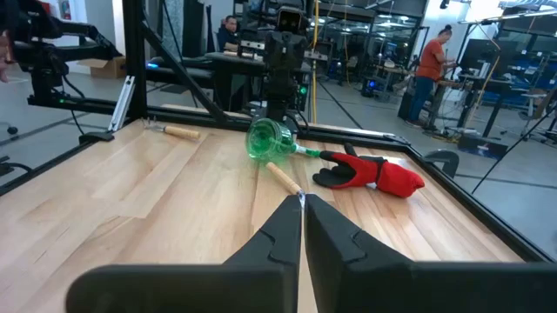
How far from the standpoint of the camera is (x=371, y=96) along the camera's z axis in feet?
19.92

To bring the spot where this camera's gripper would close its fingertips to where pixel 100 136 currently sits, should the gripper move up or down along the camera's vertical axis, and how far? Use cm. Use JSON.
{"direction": "up", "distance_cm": 6.4}

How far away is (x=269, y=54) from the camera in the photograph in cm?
53.6

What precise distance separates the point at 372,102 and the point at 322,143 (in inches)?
228.29

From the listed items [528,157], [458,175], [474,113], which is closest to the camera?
[458,175]

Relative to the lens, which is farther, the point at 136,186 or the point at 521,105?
the point at 521,105

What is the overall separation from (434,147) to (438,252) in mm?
4220

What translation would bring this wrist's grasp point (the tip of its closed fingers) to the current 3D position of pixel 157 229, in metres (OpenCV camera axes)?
(-0.161, 0.071, 0.243)

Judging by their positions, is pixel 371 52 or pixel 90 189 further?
pixel 371 52

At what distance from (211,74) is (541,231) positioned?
109.68 inches

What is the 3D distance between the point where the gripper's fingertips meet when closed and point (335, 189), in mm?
418

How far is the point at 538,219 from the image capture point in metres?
2.42

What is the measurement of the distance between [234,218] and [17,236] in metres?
0.24

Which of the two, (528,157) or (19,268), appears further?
(528,157)

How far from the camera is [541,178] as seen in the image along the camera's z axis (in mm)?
3386

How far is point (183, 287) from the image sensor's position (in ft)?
0.11

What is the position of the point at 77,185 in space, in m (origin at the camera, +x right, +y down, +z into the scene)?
(-0.298, 0.040, 0.418)

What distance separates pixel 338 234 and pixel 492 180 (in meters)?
3.94

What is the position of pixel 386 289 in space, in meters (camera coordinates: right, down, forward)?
(0.017, 0.020, 0.042)

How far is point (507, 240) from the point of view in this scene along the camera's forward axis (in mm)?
427

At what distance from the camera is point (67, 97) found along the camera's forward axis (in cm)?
75.5

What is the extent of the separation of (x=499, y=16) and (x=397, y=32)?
5.032 feet

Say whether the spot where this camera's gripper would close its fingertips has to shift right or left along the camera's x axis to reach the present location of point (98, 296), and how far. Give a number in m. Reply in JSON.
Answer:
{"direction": "left", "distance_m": 0.033}

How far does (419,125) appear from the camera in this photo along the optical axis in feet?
16.68

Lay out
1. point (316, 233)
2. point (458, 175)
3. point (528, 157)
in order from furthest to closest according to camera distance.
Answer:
1. point (528, 157)
2. point (458, 175)
3. point (316, 233)

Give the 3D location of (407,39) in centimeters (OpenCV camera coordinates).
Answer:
(246.6, -224.4, 524.8)

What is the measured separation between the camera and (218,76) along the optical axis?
3.943 ft
